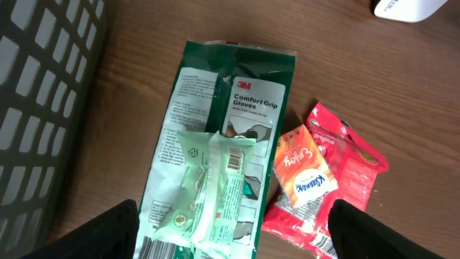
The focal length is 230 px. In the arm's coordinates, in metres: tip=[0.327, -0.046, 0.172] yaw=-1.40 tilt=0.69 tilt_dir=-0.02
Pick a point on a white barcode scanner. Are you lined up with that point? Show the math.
White barcode scanner: pixel (411, 11)
Where the gripper would land if lowered vertically: (208, 195)
Offset right in the picture: about 0.282 m
Offset up in the picture: about 0.255 m
Picture right, in the arm's axes = (cos(yaw), sin(yaw)) = (cos(-1.40), sin(-1.40)) = (0.170, -0.985)
Picture up, in the arm's axes = (-sin(yaw), cos(yaw)) = (0.985, 0.170)
Move = offset right * picture right + offset up * picture up = 0.282 * (0.170, -0.985) + 0.255 * (0.985, 0.170) = (0.299, -0.234) m
New position = tip + move = (0.327, -0.046) + (0.299, -0.234) = (0.626, -0.280) m
Distance to move = sqrt(0.299^2 + (-0.234)^2) = 0.380 m
Lined up (within 0.02 m)? 0.380 >= 0.02, so no
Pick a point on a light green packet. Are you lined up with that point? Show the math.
Light green packet: pixel (198, 223)
Where the gripper would land if lowered vertically: (208, 195)
Offset right in the picture: about -0.009 m
Offset up in the picture: about -0.026 m
Picture right, in the arm's axes = (cos(yaw), sin(yaw)) = (cos(-1.40), sin(-1.40)) = (0.170, -0.985)
Picture up, in the arm's axes = (-sin(yaw), cos(yaw)) = (0.985, 0.170)
Move = offset right * picture right + offset up * picture up = -0.009 * (0.170, -0.985) + (-0.026) * (0.985, 0.170) = (-0.027, 0.004) m
New position = tip + move = (0.327, -0.046) + (-0.027, 0.004) = (0.300, -0.042) m
Distance to move = sqrt((-0.027)^2 + 0.004^2) = 0.027 m
Lined up (within 0.02 m)? 0.027 >= 0.02, so no
